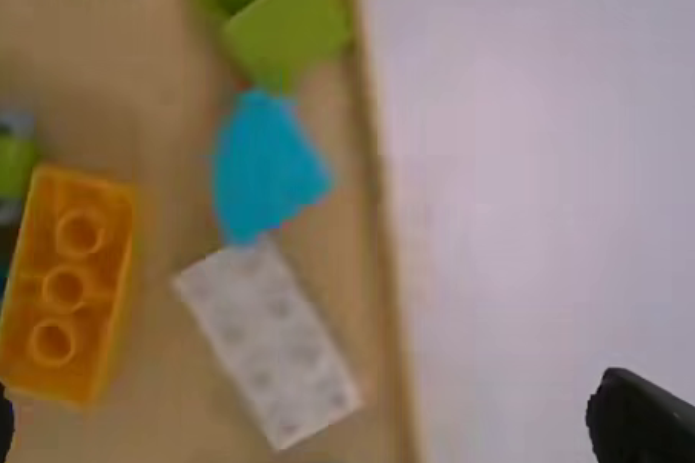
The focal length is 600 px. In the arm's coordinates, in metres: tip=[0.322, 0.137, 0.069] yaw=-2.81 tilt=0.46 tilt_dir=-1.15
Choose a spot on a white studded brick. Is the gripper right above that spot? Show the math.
White studded brick: at (267, 341)
Where the gripper would land: (308, 296)
Gap right in the picture ≈ -0.013 m
Gap up in the picture ≈ -0.013 m
Picture right, in the arm's axes = (cos(yaw), sin(yaw)) = (cos(-2.81), sin(-2.81)) = (-0.946, -0.326)
Picture up, in the arm's axes = (-sin(yaw), cos(yaw)) = (0.326, -0.946)
Move = gap right · picture right + gap up · picture up = -0.013 · (-0.946, -0.326) + (-0.013) · (0.326, -0.946) = (0.008, 0.017) m
Goal = tip + move = (0.322, 0.137) + (0.008, 0.017) = (0.330, 0.154) m
Length of the move = √(0.008² + 0.017²) = 0.019 m
Lined up (within 0.02 m)? 0.019 < 0.02, so yes
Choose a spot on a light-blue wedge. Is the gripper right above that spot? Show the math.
Light-blue wedge: at (267, 164)
Where the gripper would land: (308, 296)
Gap right in the picture ≈ -0.010 m
Gap up in the picture ≈ 0.041 m
Picture right, in the arm's axes = (cos(yaw), sin(yaw)) = (cos(-2.81), sin(-2.81)) = (-0.946, -0.326)
Picture up, in the arm's axes = (-sin(yaw), cos(yaw)) = (0.326, -0.946)
Move = gap right · picture right + gap up · picture up = -0.010 · (-0.946, -0.326) + 0.041 · (0.326, -0.946) = (0.023, -0.036) m
Goal = tip + move = (0.322, 0.137) + (0.023, -0.036) = (0.345, 0.101) m
Length of the move = √(0.023² + (-0.036)²) = 0.043 m
Lined up (within 0.02 m)? 0.043 ≥ 0.02, so no
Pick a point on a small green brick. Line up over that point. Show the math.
Small green brick: at (287, 26)
Where the gripper would land: (308, 296)
Gap right in the picture ≈ -0.005 m
Gap up in the picture ≈ 0.079 m
Picture right, in the arm's axes = (cos(yaw), sin(yaw)) = (cos(-2.81), sin(-2.81)) = (-0.946, -0.326)
Picture up, in the arm's axes = (-sin(yaw), cos(yaw)) = (0.326, -0.946)
Move = gap right · picture right + gap up · picture up = -0.005 · (-0.946, -0.326) + 0.079 · (0.326, -0.946) = (0.030, -0.073) m
Goal = tip + move = (0.322, 0.137) + (0.030, -0.073) = (0.352, 0.064) m
Length of the move = √(0.030² + (-0.073)²) = 0.079 m
Lined up before the move (within 0.02 m)? 0.079 ≥ 0.02, so no
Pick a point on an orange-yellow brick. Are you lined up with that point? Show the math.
Orange-yellow brick: at (66, 285)
Where the gripper would land: (308, 296)
Gap right in the picture ≈ -0.067 m
Gap up in the picture ≈ 0.007 m
Picture right, in the arm's axes = (cos(yaw), sin(yaw)) = (cos(-2.81), sin(-2.81)) = (-0.946, -0.326)
Picture up, in the arm's axes = (-sin(yaw), cos(yaw)) = (0.326, -0.946)
Move = gap right · picture right + gap up · picture up = -0.067 · (-0.946, -0.326) + 0.007 · (0.326, -0.946) = (0.066, 0.015) m
Goal = tip + move = (0.322, 0.137) + (0.066, 0.015) = (0.388, 0.152) m
Length of the move = √(0.066² + 0.015²) = 0.068 m
Lined up (within 0.02 m)? 0.068 ≥ 0.02, so no
